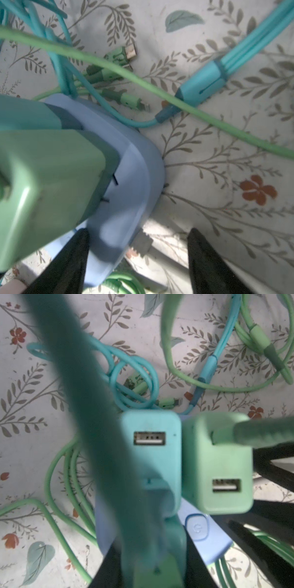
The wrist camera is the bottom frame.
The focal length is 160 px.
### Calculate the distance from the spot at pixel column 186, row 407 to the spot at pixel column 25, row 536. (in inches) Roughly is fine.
Straight line: 6in.

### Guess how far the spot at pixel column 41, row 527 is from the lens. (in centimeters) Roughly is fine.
That's 13cm.

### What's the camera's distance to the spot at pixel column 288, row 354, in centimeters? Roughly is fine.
The camera is 14cm from the spot at pixel column 288, row 354.

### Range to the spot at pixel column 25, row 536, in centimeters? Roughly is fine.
That's 13cm.

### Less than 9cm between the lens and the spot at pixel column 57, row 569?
No.

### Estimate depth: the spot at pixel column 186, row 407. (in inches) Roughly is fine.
I'd say 6in.

